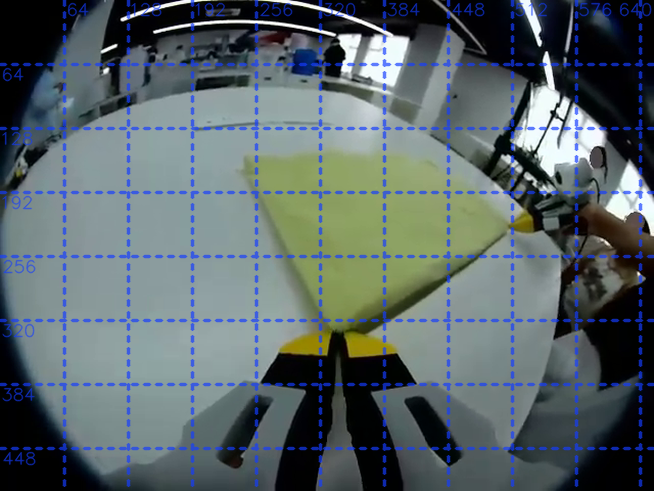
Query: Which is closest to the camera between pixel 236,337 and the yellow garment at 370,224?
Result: pixel 236,337
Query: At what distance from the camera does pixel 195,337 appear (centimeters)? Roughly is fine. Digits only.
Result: 10
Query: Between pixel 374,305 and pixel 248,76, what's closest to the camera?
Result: pixel 374,305
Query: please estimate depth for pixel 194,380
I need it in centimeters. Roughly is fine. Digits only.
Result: 8
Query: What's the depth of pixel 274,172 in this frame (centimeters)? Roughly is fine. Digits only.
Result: 23
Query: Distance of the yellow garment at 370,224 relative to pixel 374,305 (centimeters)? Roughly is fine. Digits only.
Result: 8
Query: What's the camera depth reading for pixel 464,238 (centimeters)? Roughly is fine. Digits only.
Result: 22
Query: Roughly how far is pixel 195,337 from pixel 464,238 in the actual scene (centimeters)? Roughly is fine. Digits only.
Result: 27
